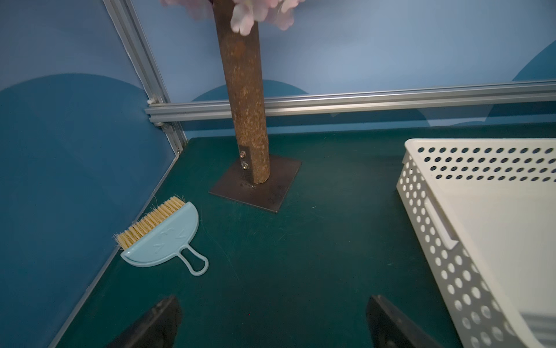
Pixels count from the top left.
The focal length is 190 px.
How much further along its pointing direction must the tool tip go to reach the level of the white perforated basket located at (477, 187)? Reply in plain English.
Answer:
About 0.213 m, forward only.
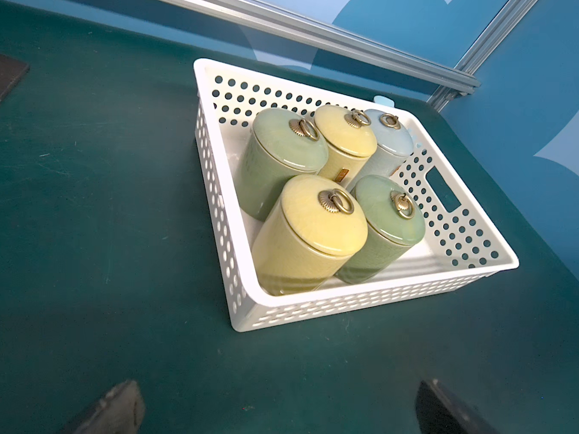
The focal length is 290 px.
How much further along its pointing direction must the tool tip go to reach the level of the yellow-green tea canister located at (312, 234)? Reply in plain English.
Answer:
About 0.122 m, forward only.
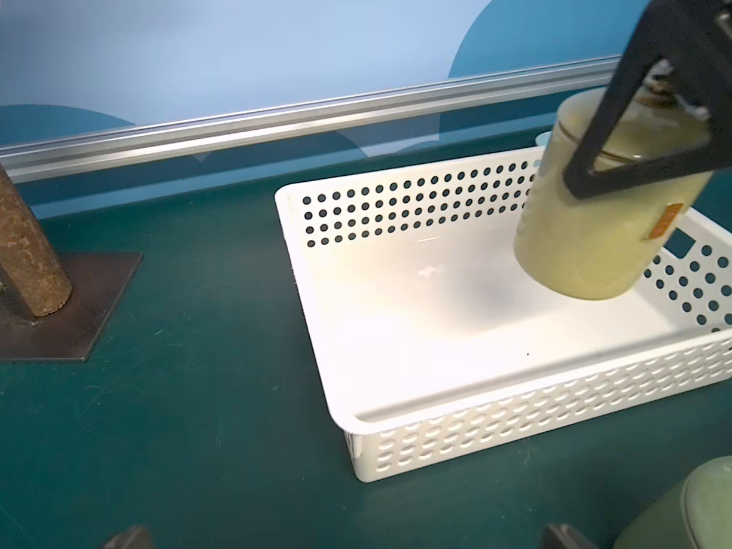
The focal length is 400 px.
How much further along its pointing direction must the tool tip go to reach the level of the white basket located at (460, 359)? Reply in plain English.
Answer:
About 0.213 m, forward only.
